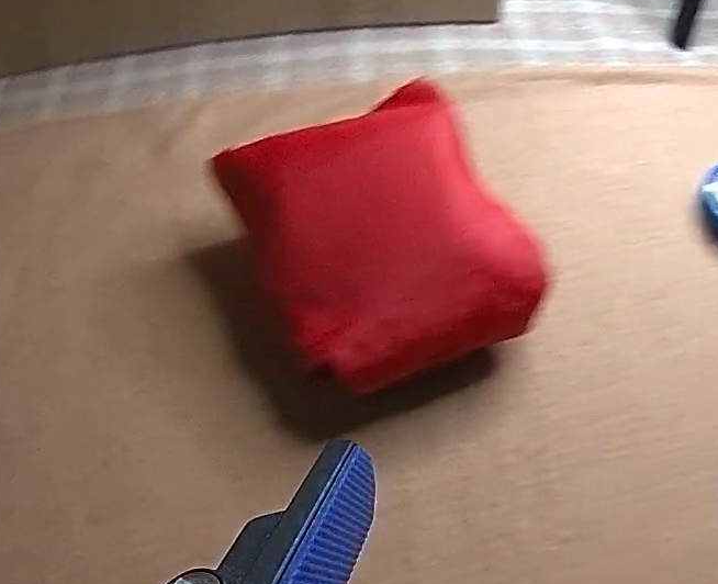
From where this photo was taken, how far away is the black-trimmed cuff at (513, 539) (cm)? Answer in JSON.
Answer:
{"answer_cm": null}
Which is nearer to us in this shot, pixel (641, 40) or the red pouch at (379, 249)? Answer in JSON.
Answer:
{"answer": "red pouch at (379, 249)"}
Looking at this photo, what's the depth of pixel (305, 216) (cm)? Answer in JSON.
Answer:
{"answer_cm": 23.1}
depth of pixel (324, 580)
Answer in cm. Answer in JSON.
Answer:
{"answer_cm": 9.3}
